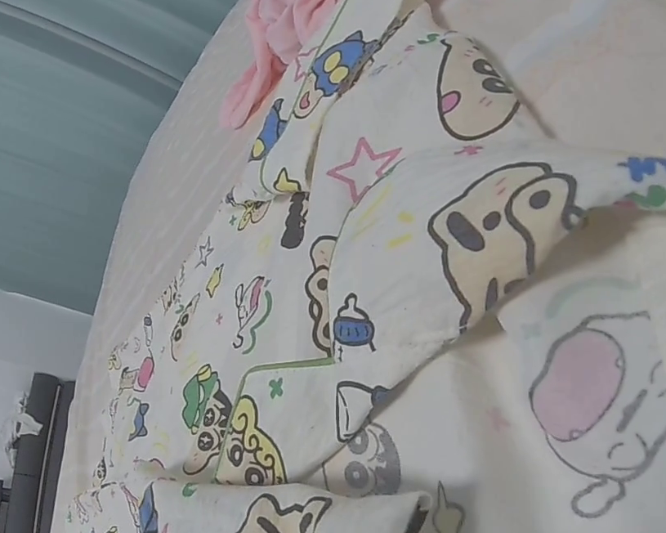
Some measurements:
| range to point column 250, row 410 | 15.9 centimetres. |
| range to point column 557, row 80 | 13.4 centimetres. |
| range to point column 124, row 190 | 180.1 centimetres. |
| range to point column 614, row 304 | 8.7 centimetres. |
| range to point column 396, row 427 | 12.1 centimetres. |
